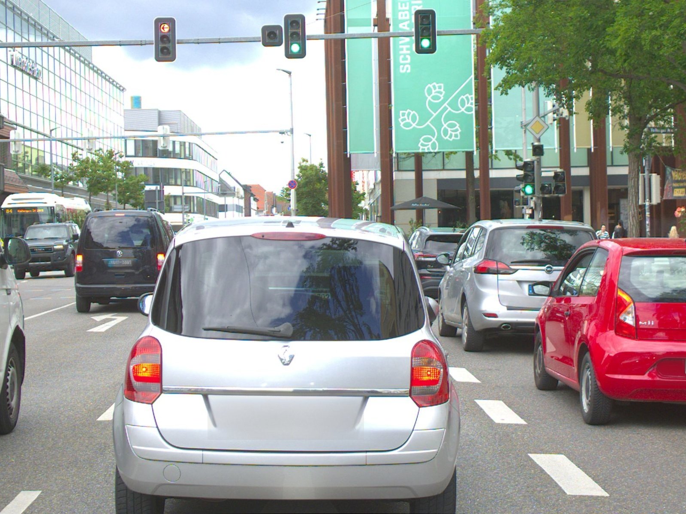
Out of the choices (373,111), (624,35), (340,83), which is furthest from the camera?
(340,83)

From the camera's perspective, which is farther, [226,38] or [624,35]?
[226,38]

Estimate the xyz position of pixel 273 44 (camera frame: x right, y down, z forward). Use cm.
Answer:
(-163, -496, 3441)

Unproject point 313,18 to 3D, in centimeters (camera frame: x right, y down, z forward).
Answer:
(-68, -557, 3441)

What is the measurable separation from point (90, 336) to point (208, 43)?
1616 centimetres

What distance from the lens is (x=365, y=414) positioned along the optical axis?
6.70 metres

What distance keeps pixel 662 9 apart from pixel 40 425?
1354 cm

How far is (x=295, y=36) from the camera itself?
3438 cm

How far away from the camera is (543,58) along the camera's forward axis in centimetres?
2609

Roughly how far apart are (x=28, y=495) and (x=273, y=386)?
2.34 m

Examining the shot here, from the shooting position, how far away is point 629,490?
878 centimetres

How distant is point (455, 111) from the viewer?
213 feet

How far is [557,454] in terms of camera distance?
1007cm

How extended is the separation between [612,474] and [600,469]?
122 mm

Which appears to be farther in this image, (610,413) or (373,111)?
(373,111)

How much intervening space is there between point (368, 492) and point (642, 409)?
5.52 m

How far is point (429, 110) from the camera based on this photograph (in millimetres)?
64822

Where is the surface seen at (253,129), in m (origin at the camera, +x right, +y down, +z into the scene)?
(-3.97, -5.62, 65.21)

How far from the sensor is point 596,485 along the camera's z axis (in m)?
8.83

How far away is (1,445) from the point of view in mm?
10163

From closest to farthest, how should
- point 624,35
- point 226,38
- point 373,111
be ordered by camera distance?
point 624,35 < point 226,38 < point 373,111

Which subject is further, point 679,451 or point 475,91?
point 475,91

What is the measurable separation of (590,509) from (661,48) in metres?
14.4
